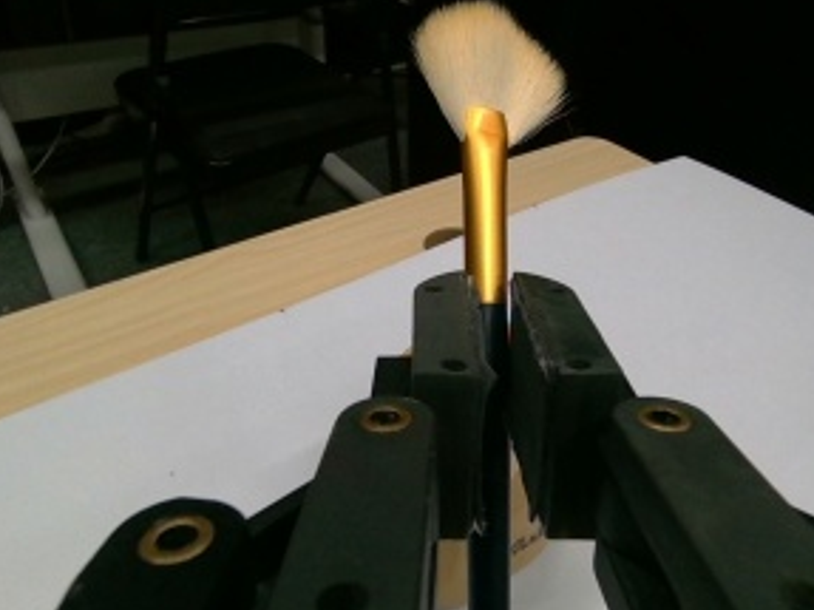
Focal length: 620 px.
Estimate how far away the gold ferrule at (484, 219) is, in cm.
10.3
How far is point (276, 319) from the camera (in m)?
0.340
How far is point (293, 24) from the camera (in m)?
1.539
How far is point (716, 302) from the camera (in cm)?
38.8
